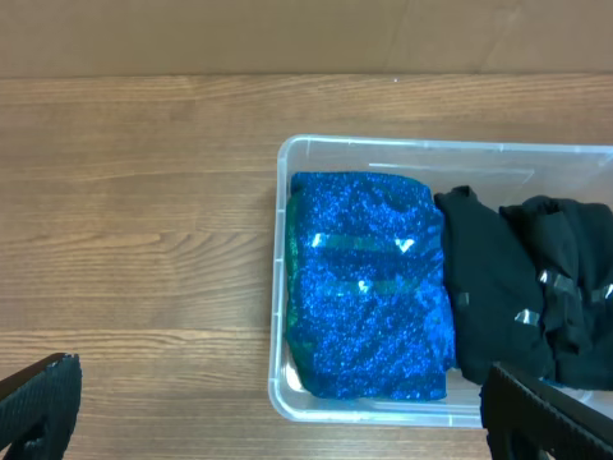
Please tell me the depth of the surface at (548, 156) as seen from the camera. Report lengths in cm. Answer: 45.9
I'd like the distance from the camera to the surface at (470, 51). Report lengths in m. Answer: 0.616
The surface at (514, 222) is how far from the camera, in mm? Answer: 448
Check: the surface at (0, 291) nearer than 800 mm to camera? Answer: yes
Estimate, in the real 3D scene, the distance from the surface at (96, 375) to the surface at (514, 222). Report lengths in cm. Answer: 49.8
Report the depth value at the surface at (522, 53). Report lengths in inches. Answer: 24.6
